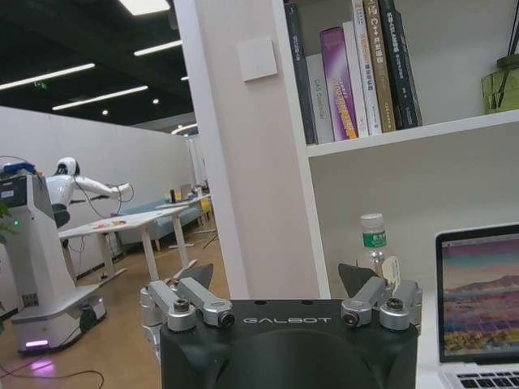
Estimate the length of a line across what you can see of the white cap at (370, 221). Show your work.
Actual size ≈ 3.8 cm
Edge pixels: (361, 221), (383, 221)
Apparent size = 383 − 361 = 22 px
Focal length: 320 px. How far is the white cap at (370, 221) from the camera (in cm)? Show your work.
Distance = focal length × actual size ÷ apparent size = 320 × 3.8 ÷ 22 = 55.3 cm
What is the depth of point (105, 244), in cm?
391.9
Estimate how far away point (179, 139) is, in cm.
686.0
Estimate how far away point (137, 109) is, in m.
6.546
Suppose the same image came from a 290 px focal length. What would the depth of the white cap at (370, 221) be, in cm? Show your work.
Distance = focal length × actual size ÷ apparent size = 290 × 3.8 ÷ 22 = 50.1 cm
